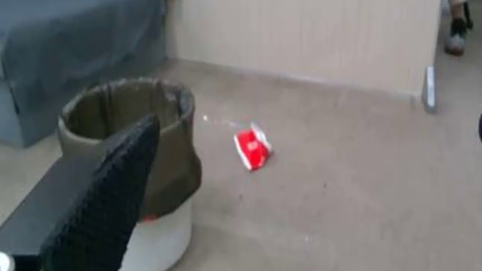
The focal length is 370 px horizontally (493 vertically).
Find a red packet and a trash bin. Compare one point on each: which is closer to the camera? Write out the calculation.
Red packet: at (253, 145), depth ≈ 113.0 cm
Trash bin: at (110, 106), depth ≈ 79.7 cm
Compare the depths: 79.7 < 113.0
Closer: trash bin
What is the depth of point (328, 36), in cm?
157.2
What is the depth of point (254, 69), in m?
1.707
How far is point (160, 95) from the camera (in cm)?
81.8
